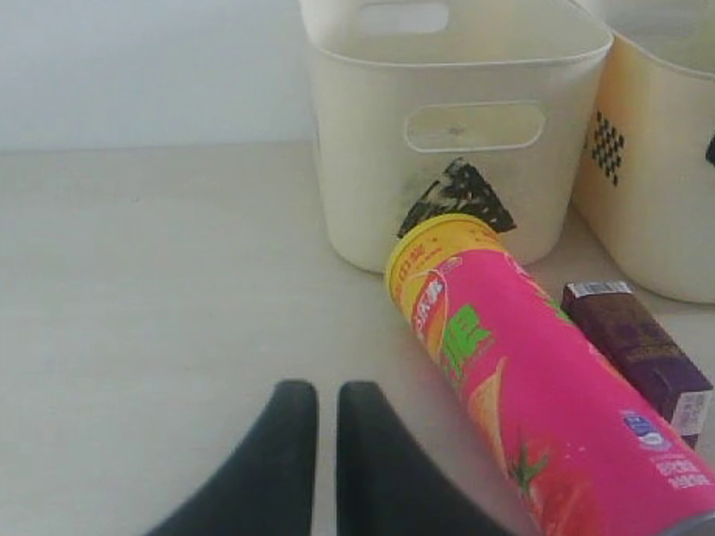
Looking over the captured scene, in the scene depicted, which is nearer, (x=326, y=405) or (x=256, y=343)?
(x=326, y=405)

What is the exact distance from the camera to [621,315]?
36.0 centimetres

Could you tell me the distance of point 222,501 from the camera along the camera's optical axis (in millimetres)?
79

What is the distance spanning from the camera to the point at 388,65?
40.2 centimetres

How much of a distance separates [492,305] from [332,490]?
10.41 inches

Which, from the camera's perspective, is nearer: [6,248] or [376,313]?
[376,313]

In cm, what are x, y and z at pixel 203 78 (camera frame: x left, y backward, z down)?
(12.9, -63.8, -16.0)

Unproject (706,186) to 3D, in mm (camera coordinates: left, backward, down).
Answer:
(-199, -443, -47)

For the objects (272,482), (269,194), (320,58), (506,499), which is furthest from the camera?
(269,194)

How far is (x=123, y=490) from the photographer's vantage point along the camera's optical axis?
0.35 metres

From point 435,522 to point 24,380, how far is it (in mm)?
385

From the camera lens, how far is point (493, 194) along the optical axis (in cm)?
46.1

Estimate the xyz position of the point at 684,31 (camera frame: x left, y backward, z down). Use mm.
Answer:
(-267, -635, -194)

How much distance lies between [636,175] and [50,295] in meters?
0.37

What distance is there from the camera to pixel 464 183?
452 millimetres

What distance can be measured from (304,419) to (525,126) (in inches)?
15.87

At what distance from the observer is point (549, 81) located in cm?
42.0

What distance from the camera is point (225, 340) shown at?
1.439 ft

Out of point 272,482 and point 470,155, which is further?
point 470,155

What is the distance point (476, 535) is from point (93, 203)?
553mm

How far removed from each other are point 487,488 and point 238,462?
28.4 cm

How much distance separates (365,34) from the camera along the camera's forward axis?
64.3 cm

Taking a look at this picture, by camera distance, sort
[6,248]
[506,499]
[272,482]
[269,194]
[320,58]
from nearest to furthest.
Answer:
1. [272,482]
2. [506,499]
3. [320,58]
4. [6,248]
5. [269,194]
